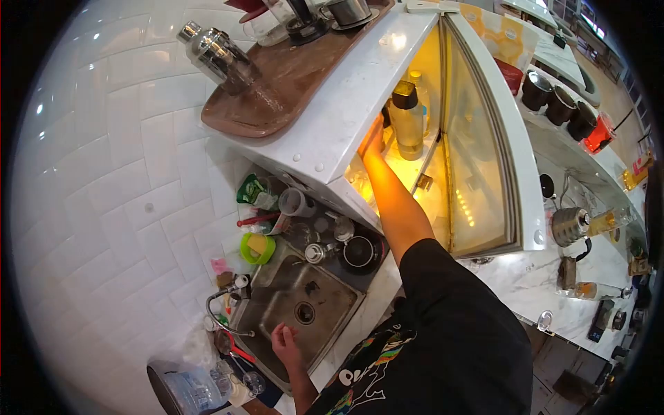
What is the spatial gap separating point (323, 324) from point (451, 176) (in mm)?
801

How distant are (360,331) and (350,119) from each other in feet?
2.05

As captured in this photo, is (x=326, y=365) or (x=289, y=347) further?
(x=326, y=365)

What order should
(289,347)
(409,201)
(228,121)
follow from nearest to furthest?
(228,121) < (409,201) < (289,347)

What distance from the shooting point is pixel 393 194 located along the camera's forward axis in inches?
16.09

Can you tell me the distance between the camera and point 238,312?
81.3 centimetres

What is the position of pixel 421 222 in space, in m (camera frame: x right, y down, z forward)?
(0.153, 0.013, 0.365)

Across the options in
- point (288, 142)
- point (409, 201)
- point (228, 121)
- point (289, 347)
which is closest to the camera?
point (288, 142)

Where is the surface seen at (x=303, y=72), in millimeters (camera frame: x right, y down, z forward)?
(-53, -224, 276)

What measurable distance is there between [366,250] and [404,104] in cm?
42.6

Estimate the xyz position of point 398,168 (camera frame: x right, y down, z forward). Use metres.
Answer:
(0.195, -0.150, 0.647)

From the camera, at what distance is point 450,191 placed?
59.0 centimetres

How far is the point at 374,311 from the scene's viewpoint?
0.62m

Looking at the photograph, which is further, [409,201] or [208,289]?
[208,289]

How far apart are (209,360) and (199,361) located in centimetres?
5.2

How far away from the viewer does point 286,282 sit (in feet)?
2.87

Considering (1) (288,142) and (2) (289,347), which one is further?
(2) (289,347)

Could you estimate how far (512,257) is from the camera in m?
0.47

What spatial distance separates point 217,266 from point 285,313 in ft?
1.45

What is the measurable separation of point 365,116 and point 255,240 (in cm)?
72.9

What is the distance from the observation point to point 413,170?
624 millimetres

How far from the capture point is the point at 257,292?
2.731 feet

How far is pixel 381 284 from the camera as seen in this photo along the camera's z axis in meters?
0.62
